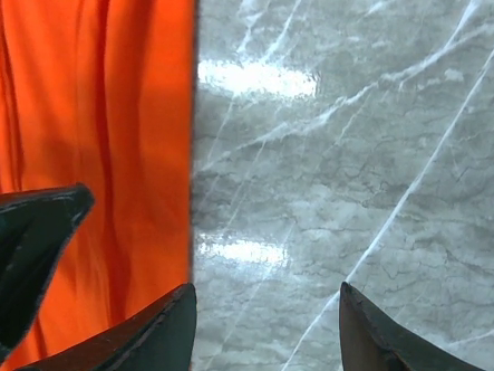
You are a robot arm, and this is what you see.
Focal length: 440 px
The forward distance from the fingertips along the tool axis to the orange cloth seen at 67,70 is 155 millimetres.
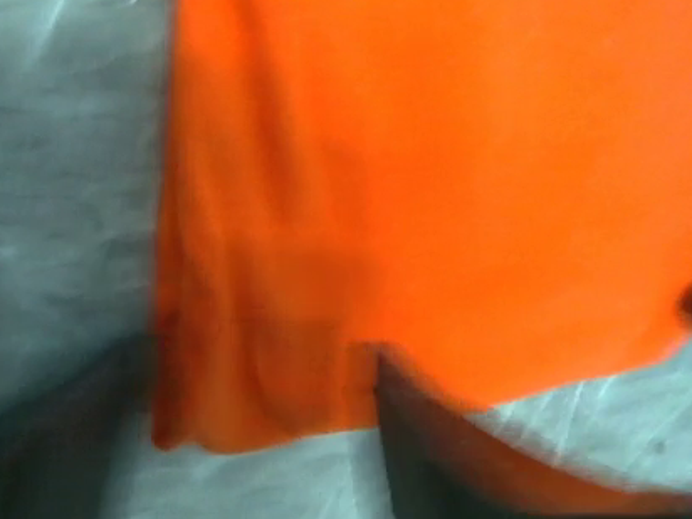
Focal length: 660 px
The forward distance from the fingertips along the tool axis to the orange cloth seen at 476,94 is 73 millimetres.
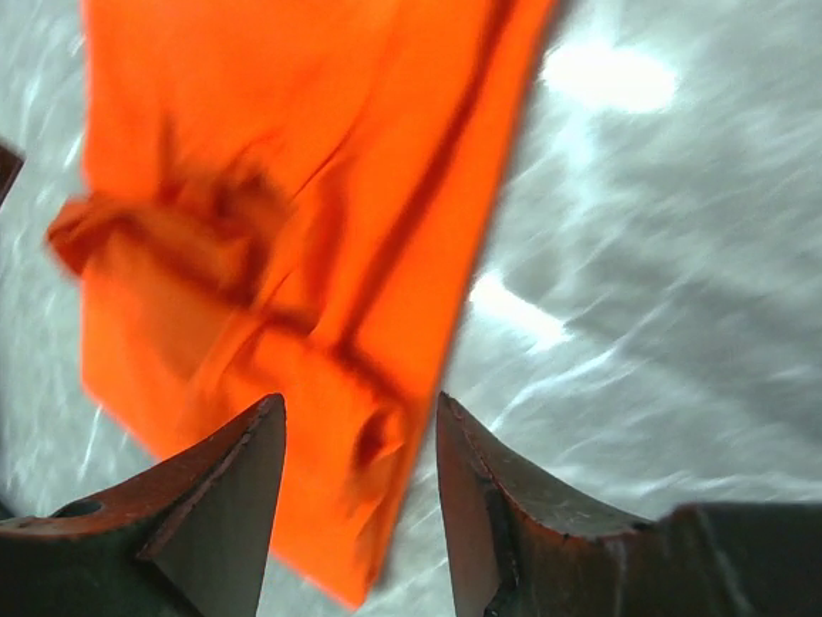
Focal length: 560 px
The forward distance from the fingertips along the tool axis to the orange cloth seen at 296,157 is 91 millimetres.
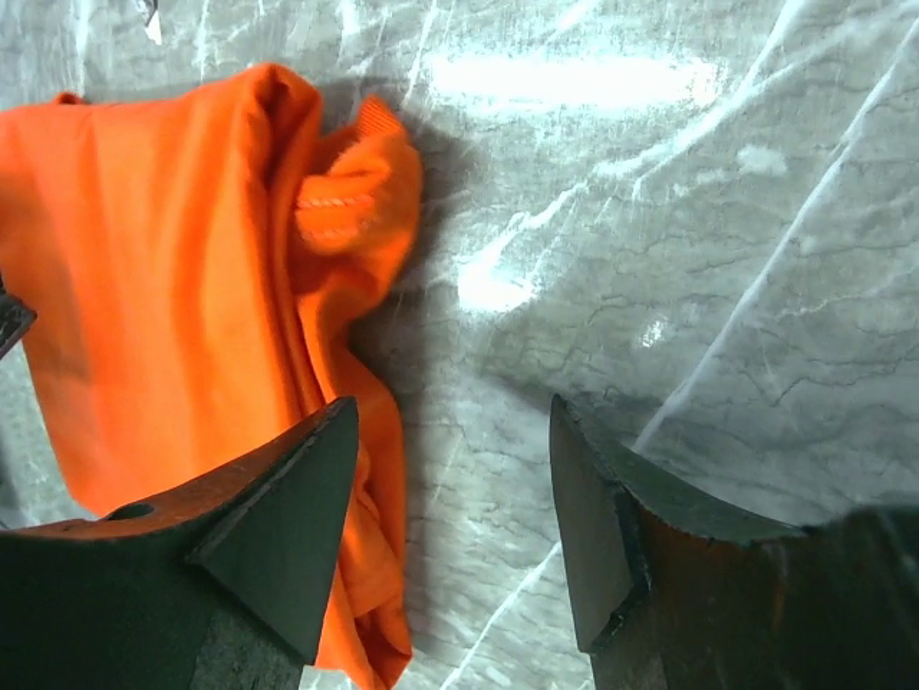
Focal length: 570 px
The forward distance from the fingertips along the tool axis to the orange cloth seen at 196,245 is 45 millimetres.
